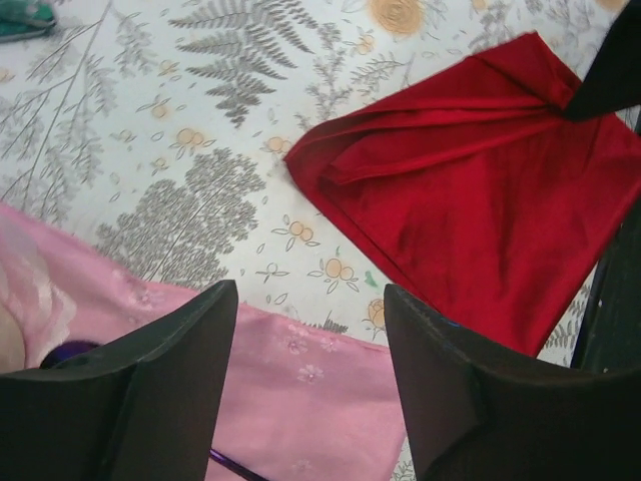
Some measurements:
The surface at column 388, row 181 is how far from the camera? About 0.28 meters
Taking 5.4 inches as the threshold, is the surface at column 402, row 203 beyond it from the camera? Yes
